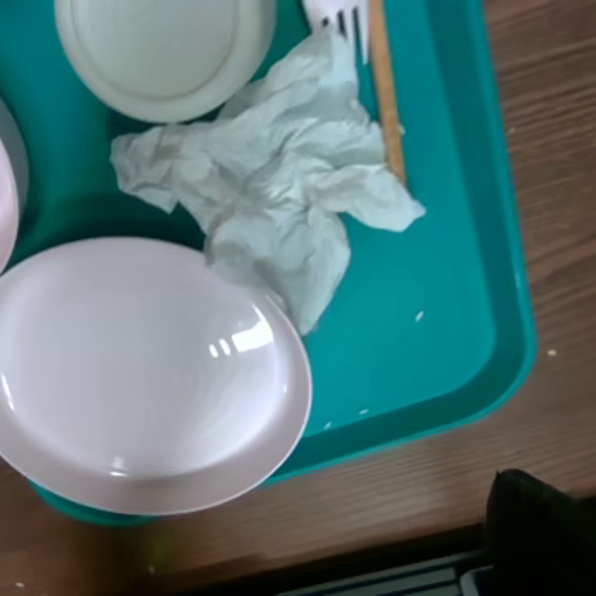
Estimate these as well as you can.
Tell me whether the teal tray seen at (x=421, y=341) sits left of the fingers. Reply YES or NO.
NO

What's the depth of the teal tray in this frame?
around 0.298 meters

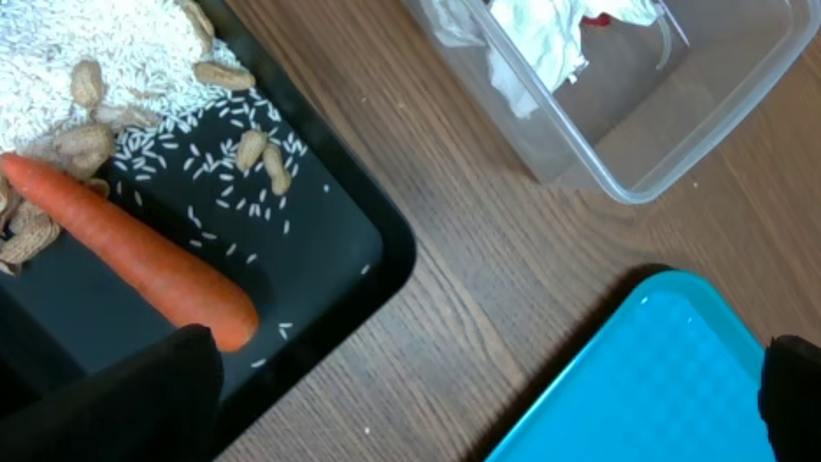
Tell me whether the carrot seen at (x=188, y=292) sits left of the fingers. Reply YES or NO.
YES

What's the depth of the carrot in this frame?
around 0.264 meters

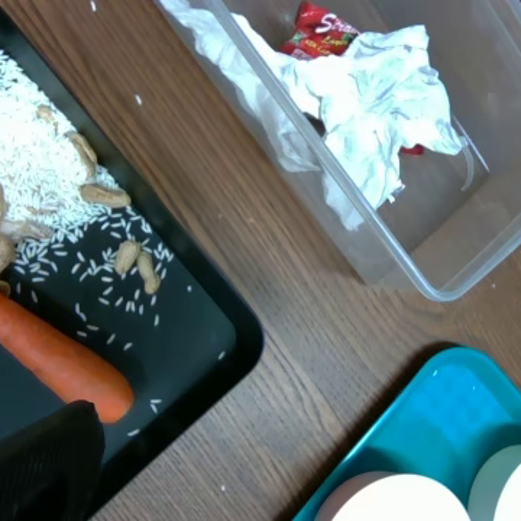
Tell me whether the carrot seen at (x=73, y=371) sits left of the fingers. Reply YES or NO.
YES

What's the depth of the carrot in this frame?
around 0.264 meters

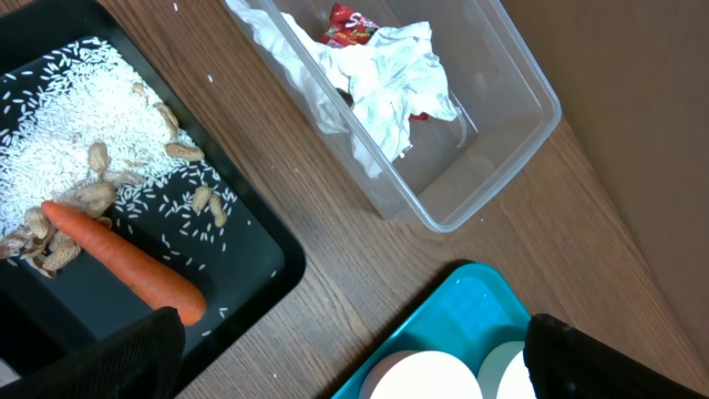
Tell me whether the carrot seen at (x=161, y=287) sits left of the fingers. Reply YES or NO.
YES

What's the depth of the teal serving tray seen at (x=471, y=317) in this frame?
around 0.394 meters

